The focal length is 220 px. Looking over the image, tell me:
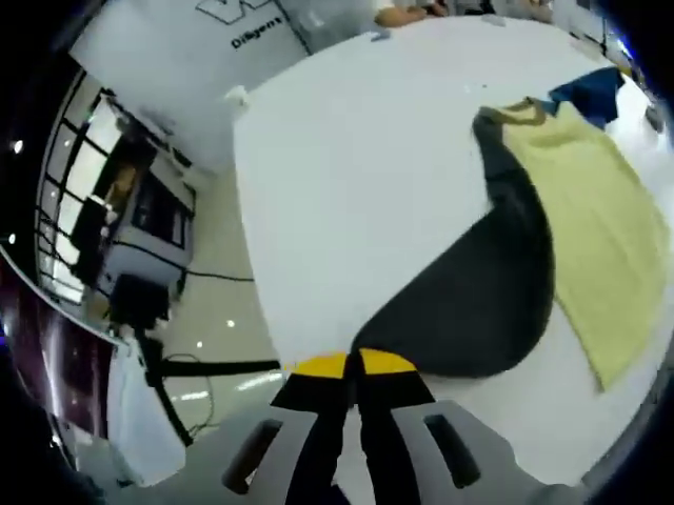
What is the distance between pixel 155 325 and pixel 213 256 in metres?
1.003

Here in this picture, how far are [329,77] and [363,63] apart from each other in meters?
0.095

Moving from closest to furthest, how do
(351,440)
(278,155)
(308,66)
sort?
1. (351,440)
2. (278,155)
3. (308,66)

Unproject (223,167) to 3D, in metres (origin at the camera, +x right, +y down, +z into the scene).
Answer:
(-1.278, -0.923, 2.069)

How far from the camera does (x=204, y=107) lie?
4.941 ft

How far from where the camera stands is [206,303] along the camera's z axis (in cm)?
143.3

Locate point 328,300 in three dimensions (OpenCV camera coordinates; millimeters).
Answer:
(-14, 50, 231)

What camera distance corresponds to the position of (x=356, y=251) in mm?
238

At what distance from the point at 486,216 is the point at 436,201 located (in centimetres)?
5.7

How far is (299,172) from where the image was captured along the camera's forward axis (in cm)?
31.7

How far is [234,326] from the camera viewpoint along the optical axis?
1284 millimetres

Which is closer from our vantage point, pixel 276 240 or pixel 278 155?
pixel 276 240

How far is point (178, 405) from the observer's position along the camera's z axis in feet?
3.930

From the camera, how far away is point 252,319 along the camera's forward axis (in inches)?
49.38

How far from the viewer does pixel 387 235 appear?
0.231 m

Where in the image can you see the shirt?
(596,227)

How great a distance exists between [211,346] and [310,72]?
1664 millimetres
